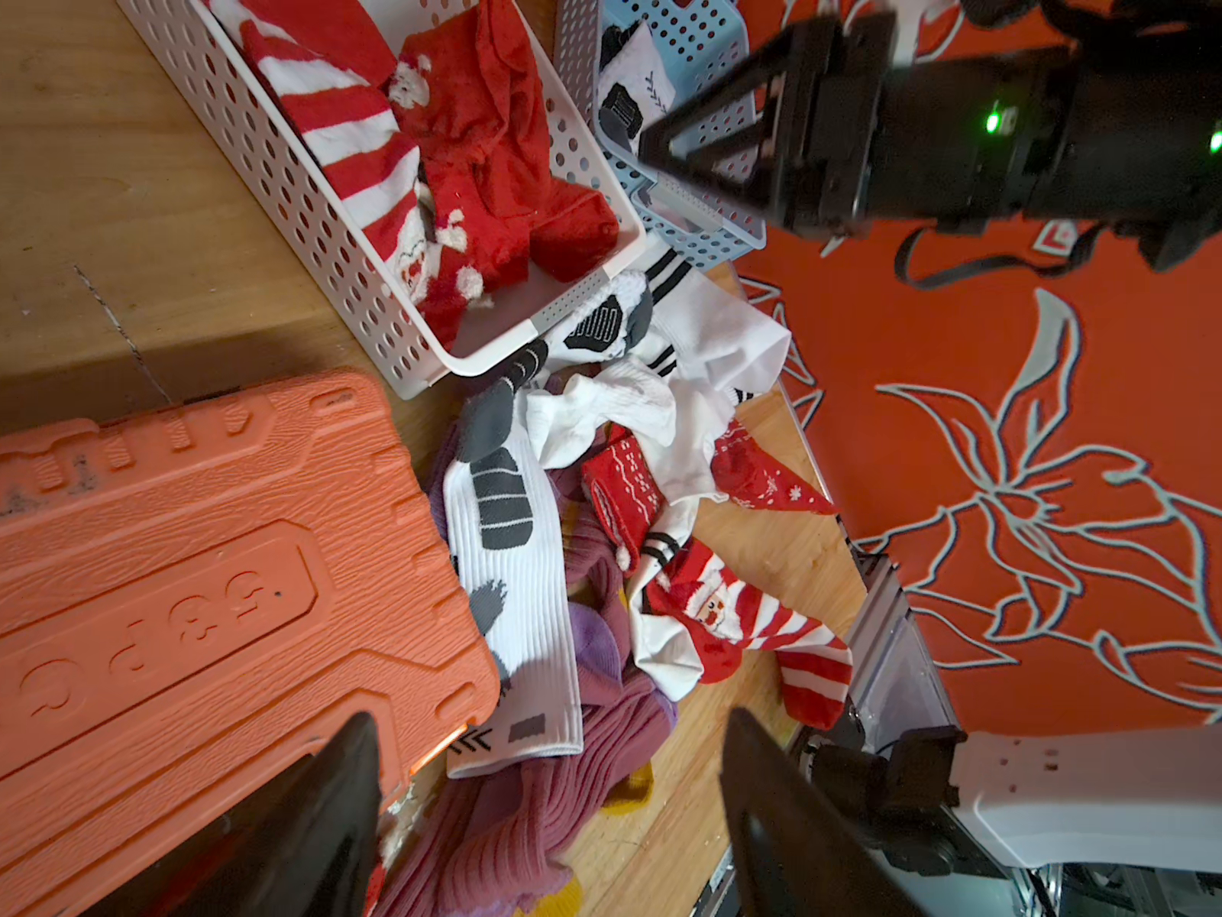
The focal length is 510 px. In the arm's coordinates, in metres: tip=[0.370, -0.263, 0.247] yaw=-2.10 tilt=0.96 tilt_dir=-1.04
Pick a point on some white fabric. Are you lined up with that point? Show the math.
White fabric: at (628, 396)
Spot straight below the gripper: (330, 674)
Error right in the picture: about 0.186 m
Error up in the picture: about 0.169 m
Picture right, in the arm's axes = (cos(yaw), sin(yaw)) = (cos(-2.10), sin(-2.10)) = (-0.505, -0.863)
Picture up, in the arm's axes = (-sin(yaw), cos(yaw)) = (0.863, -0.505)
Move = error right * picture right + error up * picture up = 0.186 * (-0.505, -0.863) + 0.169 * (0.863, -0.505) = (0.052, -0.246) m
New position = tip + move = (0.370, -0.263) + (0.052, -0.246) = (0.422, -0.509) m
Length of the move = sqrt(0.052^2 + (-0.246)^2) = 0.251 m
Lined up (within 0.02 m)? 0.251 >= 0.02, so no
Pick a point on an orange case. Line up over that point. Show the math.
Orange case: at (108, 616)
Spot straight below the gripper: (330, 674)
Error right in the picture: about -0.081 m
Error up in the picture: about 0.022 m
Picture right, in the arm's axes = (cos(yaw), sin(yaw)) = (cos(-2.10), sin(-2.10)) = (-0.505, -0.863)
Picture up, in the arm's axes = (-sin(yaw), cos(yaw)) = (0.863, -0.505)
Move = error right * picture right + error up * picture up = -0.081 * (-0.505, -0.863) + 0.022 * (0.863, -0.505) = (0.060, 0.059) m
New position = tip + move = (0.370, -0.263) + (0.060, 0.059) = (0.430, -0.204) m
Length of the move = sqrt(0.060^2 + 0.059^2) = 0.084 m
Lined up before the move (within 0.02 m)? 0.084 >= 0.02, so no
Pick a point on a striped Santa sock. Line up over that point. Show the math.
Striped Santa sock: at (699, 590)
Spot straight below the gripper: (330, 674)
Error right in the picture: about 0.282 m
Error up in the picture: about 0.045 m
Picture right, in the arm's axes = (cos(yaw), sin(yaw)) = (cos(-2.10), sin(-2.10)) = (-0.505, -0.863)
Picture up, in the arm's axes = (-sin(yaw), cos(yaw)) = (0.863, -0.505)
Move = error right * picture right + error up * picture up = 0.282 * (-0.505, -0.863) + 0.045 * (0.863, -0.505) = (-0.104, -0.266) m
New position = tip + move = (0.370, -0.263) + (-0.104, -0.266) = (0.266, -0.529) m
Length of the move = sqrt((-0.104)^2 + (-0.266)^2) = 0.286 m
Lined up before the move (within 0.02 m)? 0.286 >= 0.02, so no
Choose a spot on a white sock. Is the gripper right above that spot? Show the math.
White sock: at (496, 491)
Spot straight below the gripper: (330, 674)
Error right in the picture: about 0.085 m
Error up in the picture: about 0.092 m
Picture right, in the arm's axes = (cos(yaw), sin(yaw)) = (cos(-2.10), sin(-2.10)) = (-0.505, -0.863)
Picture up, in the arm's axes = (-sin(yaw), cos(yaw)) = (0.863, -0.505)
Move = error right * picture right + error up * picture up = 0.085 * (-0.505, -0.863) + 0.092 * (0.863, -0.505) = (0.036, -0.120) m
New position = tip + move = (0.370, -0.263) + (0.036, -0.120) = (0.406, -0.383) m
Length of the move = sqrt(0.036^2 + (-0.120)^2) = 0.125 m
Lined up (within 0.02 m)? 0.125 >= 0.02, so no
